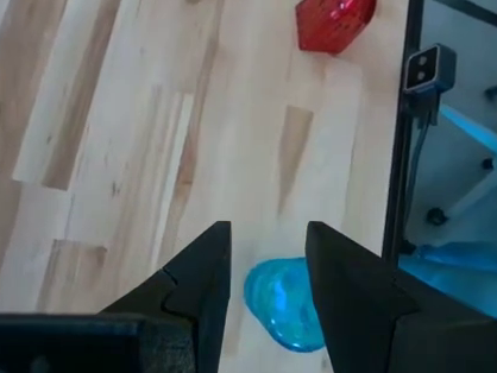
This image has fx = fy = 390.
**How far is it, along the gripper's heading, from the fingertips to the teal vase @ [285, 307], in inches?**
5.1

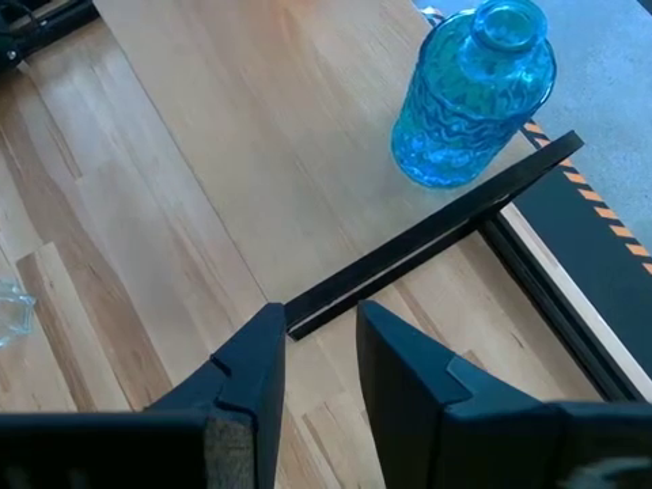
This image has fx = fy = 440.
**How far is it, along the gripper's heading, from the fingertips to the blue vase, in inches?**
4.4

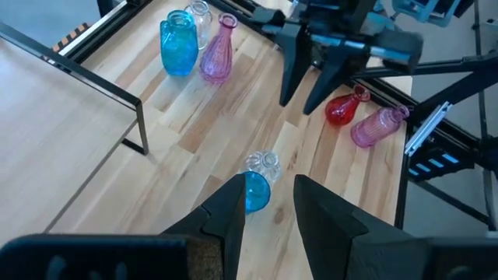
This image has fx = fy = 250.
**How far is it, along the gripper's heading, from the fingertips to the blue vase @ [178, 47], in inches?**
15.3

